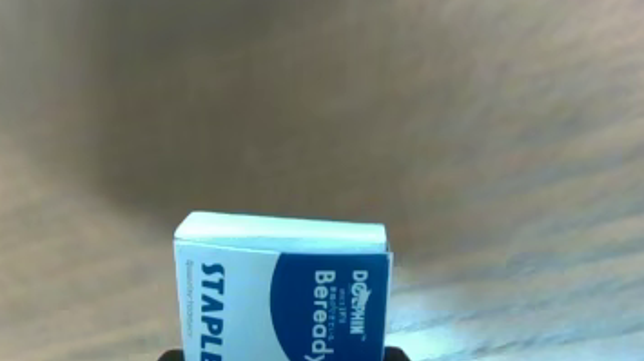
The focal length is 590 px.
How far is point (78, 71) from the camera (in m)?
0.159
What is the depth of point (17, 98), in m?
0.162
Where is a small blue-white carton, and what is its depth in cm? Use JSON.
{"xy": [283, 280], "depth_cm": 7.8}
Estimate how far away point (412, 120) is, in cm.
14.8
